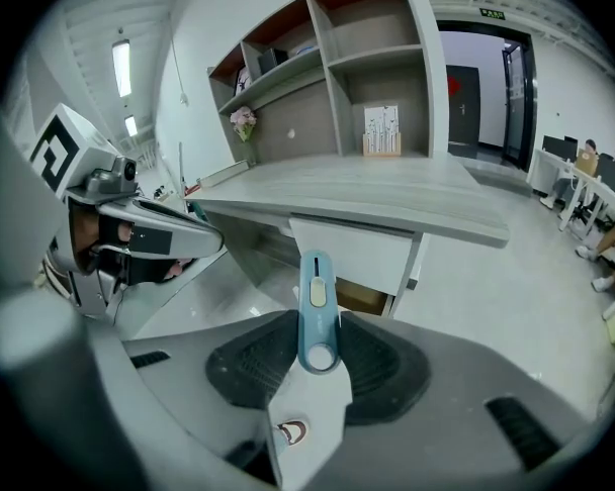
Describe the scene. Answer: A wide-angle view of a bright office-like room with a pale floor, where the gripper in front holds a slim blue tool. Ahead is a light wood-look desk with shelves above it, holding a few items, and pink flowers stand near the wall. Another gripper device with a black-and-white marker is at the left, and people sit near white desks at the right.
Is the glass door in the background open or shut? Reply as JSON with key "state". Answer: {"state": "open"}
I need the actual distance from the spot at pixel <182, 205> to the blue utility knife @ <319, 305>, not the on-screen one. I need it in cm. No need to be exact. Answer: 170
